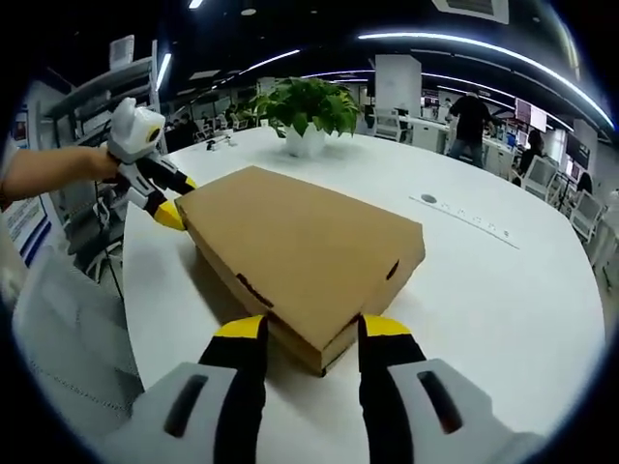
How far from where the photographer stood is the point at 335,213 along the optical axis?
19.5 cm

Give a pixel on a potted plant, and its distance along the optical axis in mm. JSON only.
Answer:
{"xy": [308, 106], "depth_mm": 550}

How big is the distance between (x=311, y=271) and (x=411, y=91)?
5721 millimetres

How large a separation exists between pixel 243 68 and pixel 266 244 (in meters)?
6.964

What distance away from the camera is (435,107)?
12.849ft

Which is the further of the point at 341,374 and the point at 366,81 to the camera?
the point at 366,81

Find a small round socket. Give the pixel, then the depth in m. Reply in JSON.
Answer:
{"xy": [427, 198], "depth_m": 0.416}

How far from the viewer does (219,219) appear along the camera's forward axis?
0.200m

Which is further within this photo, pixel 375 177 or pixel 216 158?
pixel 216 158

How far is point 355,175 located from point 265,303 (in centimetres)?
47.8

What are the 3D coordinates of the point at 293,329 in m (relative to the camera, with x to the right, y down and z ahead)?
(-0.009, 0.056, 0.103)

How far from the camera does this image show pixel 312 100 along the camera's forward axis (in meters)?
0.540

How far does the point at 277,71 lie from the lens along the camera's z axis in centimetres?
504.8

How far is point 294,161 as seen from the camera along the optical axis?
25.95 inches

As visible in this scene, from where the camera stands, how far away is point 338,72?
471.2cm

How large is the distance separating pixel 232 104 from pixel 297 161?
6.372 meters

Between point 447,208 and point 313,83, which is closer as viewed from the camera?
point 447,208

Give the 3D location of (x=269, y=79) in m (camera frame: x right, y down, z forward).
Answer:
(-1.318, -4.827, 5.222)

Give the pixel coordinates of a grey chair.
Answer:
(58,329)

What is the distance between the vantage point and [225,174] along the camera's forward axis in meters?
0.609
